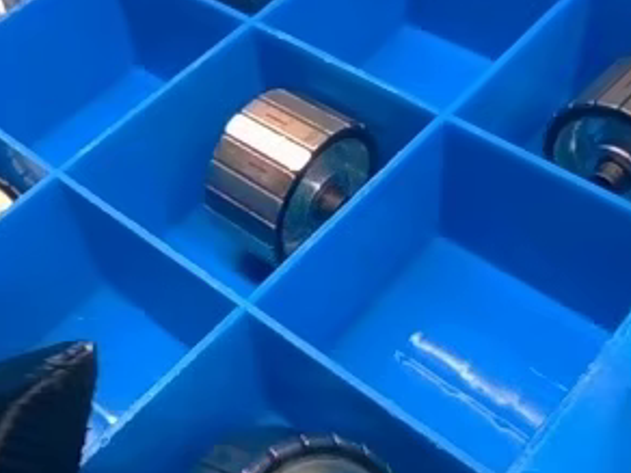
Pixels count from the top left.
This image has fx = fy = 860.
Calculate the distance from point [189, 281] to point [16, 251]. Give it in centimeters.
Just about 3.5 cm.

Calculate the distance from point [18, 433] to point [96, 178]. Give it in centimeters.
Just about 9.8 cm.

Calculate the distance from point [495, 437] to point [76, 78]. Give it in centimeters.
Just about 13.0 cm.

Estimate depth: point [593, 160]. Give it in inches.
That's 7.0 in.

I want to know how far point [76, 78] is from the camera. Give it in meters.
Approximately 0.210 m.

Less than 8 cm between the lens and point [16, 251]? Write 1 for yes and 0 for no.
0

